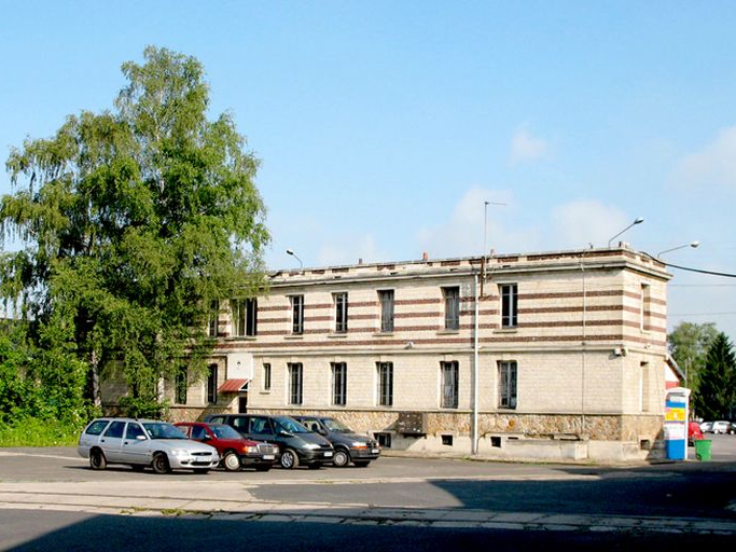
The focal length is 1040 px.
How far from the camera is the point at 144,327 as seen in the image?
4765 cm

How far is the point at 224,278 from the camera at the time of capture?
4914cm

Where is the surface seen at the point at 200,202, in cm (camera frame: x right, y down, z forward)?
(-791, -350, 4933)

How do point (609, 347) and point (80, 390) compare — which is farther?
point (80, 390)

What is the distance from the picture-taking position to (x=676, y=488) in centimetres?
2614

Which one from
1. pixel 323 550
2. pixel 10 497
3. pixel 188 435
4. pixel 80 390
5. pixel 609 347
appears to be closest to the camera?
pixel 323 550

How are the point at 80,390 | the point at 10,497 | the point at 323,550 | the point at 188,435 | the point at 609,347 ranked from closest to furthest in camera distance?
the point at 323,550, the point at 10,497, the point at 188,435, the point at 609,347, the point at 80,390

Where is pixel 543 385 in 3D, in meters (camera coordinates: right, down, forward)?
(7.30, 4.54, 43.23)

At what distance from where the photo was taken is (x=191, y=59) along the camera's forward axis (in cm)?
5099

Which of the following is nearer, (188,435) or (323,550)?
(323,550)

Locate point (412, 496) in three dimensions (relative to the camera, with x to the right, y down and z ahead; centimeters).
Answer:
(95, 475, 2244)

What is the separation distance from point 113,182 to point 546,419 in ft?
73.0

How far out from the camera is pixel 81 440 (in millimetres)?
31319

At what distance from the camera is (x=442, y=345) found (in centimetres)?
4627

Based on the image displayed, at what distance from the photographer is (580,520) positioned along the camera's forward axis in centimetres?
1763

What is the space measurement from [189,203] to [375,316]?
405 inches

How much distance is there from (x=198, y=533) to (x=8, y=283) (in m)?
37.2

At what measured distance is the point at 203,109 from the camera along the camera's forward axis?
50.4 meters

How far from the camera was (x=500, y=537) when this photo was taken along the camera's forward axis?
15.2 m

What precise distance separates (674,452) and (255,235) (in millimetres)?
21925

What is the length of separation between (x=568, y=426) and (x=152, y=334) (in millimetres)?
19733

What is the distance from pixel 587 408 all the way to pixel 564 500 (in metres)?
20.5

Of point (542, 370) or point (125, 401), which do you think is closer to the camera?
point (542, 370)
